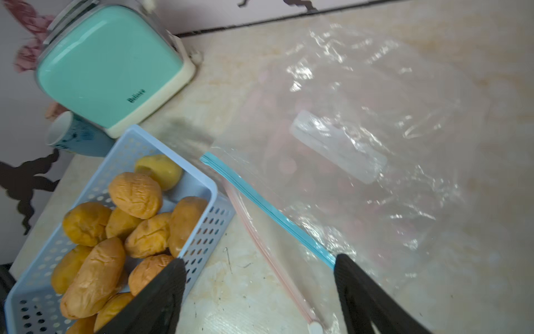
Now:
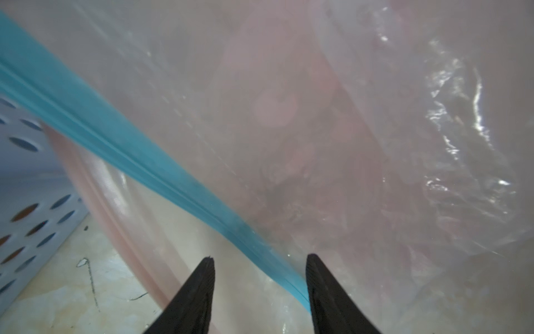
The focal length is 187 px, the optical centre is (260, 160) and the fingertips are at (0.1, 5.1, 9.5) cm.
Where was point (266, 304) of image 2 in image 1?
[309, 271]
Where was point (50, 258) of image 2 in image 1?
[213, 249]
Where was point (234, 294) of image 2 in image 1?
[290, 262]
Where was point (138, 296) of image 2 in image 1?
[246, 265]
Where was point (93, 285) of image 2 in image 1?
[229, 260]
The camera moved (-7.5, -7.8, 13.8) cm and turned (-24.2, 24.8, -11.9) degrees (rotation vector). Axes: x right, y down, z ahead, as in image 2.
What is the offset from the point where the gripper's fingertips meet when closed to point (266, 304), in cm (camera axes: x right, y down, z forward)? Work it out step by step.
In image 1: (309, 271)
Lens distortion: small
With the camera's turn undone = (309, 271) rotated by (24.2, -24.8, 11.9) degrees = (212, 180)
Parallax in y = 180 - 304 = -124 px
Pixels from centre = 180 - 160 = 20 px
Depth = (focal length × move down - pixels from centre × move ahead) / parallax = (187 × (-7.8) - 20 × 13.8) / (-124) = (-1458.6 - 276) / (-124) = -1734.6 / (-124) = 14.0 cm
Right of the camera ≈ 0.5 cm
Down from the camera ≈ 10.0 cm
Offset = (right, down, depth) - fingertips = (0.5, 10.0, 14.0) - (0.1, 5.1, 9.5) = (0.4, 4.9, 4.5) cm
Is that point where the fingertips would close? no
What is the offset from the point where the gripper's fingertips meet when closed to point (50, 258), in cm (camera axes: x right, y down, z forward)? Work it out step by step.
In image 1: (213, 249)
Lens distortion: small, but non-square pixels can throw off triangulation
Estimated depth ≈ 11.7 cm
Right of the camera ≈ -13.2 cm
Down from the camera ≈ 5.8 cm
Offset = (right, down, depth) - fingertips = (-13.2, 5.8, 11.7) - (0.1, 5.1, 9.5) = (-13.3, 0.7, 2.2) cm
Is that point where the fingertips would close? no
